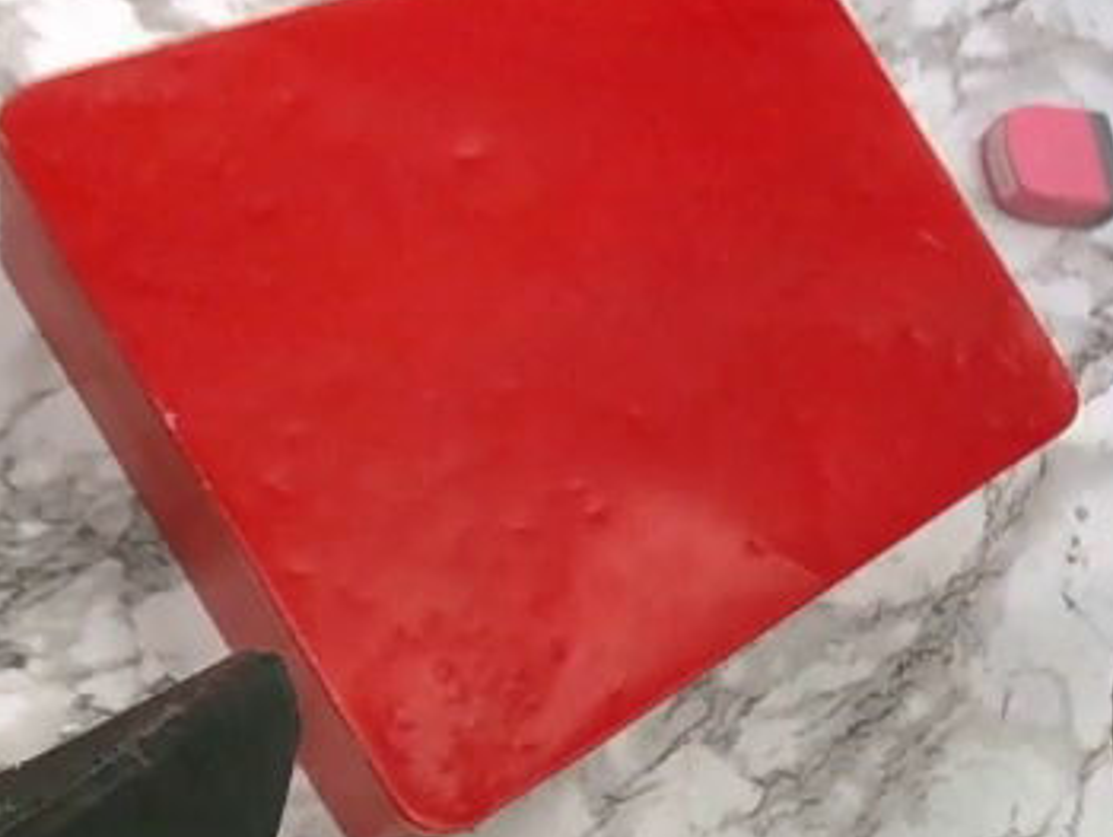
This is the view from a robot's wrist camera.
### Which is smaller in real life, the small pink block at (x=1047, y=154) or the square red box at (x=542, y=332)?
the small pink block

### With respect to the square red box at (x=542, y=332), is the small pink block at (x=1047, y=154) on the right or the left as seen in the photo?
right

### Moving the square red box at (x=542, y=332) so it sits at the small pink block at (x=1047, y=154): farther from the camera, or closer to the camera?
farther

